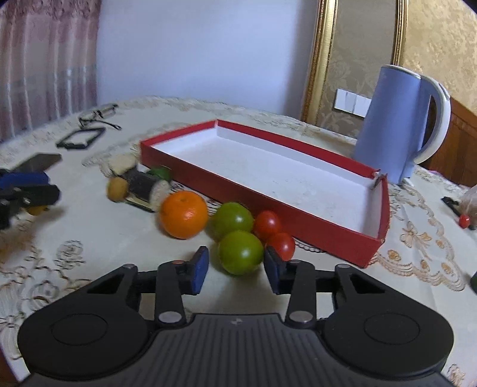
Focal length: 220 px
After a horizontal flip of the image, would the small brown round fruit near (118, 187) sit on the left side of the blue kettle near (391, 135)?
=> no
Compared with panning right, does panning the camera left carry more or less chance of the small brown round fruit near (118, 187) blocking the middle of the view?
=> more
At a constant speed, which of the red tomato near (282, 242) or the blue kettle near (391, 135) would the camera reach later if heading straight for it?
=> the blue kettle
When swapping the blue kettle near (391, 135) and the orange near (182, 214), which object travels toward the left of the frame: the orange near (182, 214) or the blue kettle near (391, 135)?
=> the blue kettle
